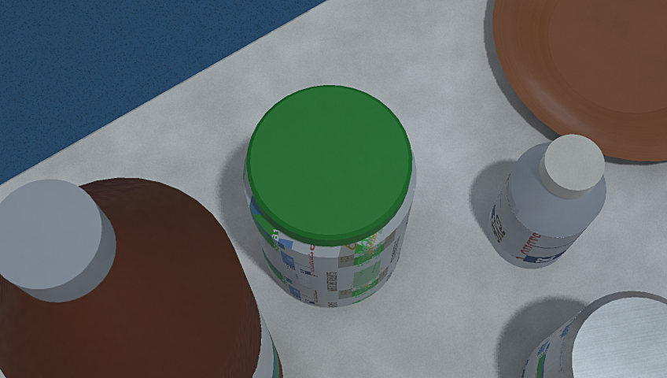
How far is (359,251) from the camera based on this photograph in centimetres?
42.9

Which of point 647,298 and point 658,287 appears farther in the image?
point 658,287

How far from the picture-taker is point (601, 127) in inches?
22.33

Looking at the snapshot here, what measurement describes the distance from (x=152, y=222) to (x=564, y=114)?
35.7cm

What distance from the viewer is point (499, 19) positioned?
1.920ft

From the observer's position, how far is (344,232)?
0.411 meters

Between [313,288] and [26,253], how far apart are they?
0.897 feet

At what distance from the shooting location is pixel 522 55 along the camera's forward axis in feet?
1.913

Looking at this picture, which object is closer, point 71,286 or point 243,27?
point 71,286

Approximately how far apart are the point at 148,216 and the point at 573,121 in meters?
0.357

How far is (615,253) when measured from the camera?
1.814 feet

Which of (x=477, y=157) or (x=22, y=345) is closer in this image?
(x=22, y=345)

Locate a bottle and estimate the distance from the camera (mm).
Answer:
(123, 287), 259 mm

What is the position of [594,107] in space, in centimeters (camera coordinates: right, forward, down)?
(16.8, 57.9, -5.2)

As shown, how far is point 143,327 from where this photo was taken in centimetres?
27.0

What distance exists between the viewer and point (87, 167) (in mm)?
574

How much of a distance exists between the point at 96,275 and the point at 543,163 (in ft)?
0.898

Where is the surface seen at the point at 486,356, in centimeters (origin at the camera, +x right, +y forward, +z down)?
(9.1, 53.3, 9.9)
